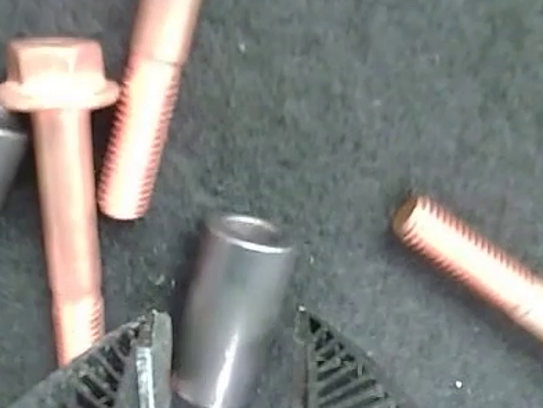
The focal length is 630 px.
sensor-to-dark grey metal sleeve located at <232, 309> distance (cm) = 12
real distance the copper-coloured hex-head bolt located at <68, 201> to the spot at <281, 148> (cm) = 4
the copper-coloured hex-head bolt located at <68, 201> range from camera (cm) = 11
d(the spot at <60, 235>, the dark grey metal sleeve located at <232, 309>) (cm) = 4
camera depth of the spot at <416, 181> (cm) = 13
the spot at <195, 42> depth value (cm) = 12
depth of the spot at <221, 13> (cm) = 12
